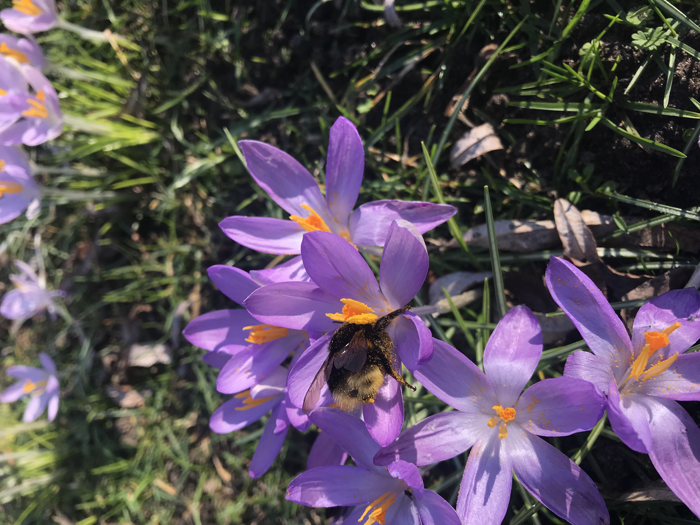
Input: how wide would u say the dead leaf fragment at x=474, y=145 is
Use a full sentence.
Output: To fit around the dead leaf fragment at x=474, y=145, the fingers should spread 0.8 cm.
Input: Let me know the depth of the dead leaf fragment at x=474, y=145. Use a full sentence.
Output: The camera sees the dead leaf fragment at x=474, y=145 at a depth of 14.7 cm.
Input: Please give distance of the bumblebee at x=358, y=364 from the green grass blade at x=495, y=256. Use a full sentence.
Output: A straight line from the bumblebee at x=358, y=364 to the green grass blade at x=495, y=256 would be 4.4 cm long.
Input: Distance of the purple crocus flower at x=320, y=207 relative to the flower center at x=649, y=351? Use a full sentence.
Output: The 3D distance between the flower center at x=649, y=351 and the purple crocus flower at x=320, y=207 comes to 7.8 cm.
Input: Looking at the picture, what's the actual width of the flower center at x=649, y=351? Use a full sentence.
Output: A grasp on the flower center at x=649, y=351 requires a jaw opening of about 0.6 cm.
